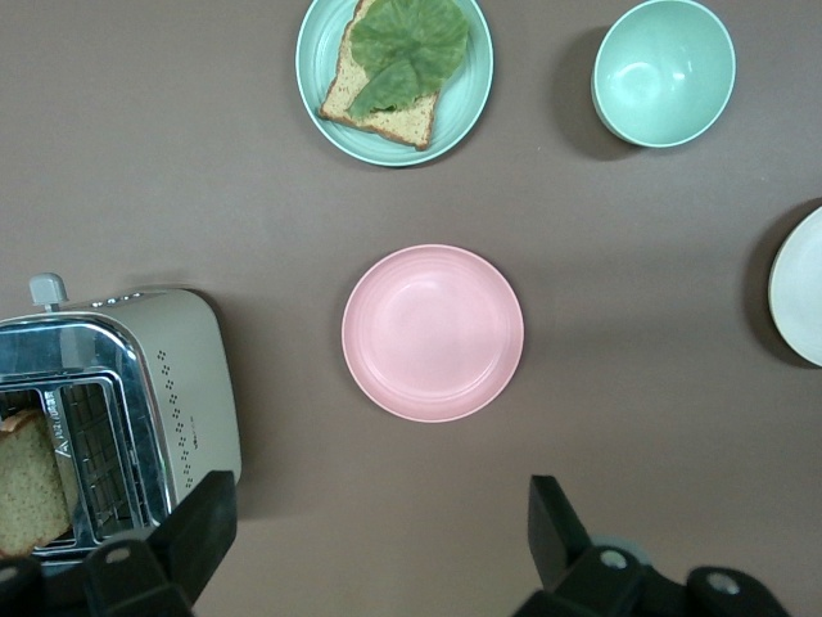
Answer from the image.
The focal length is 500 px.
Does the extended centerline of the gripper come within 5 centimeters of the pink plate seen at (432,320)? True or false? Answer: True
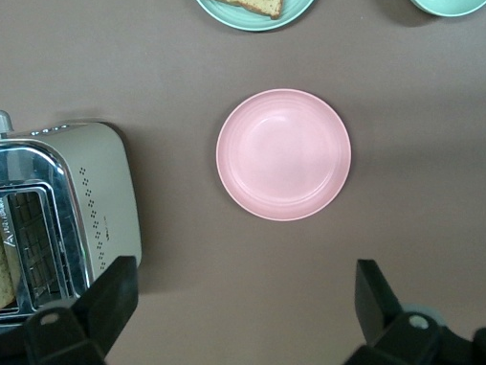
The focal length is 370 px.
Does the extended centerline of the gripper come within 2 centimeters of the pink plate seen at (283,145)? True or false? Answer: False
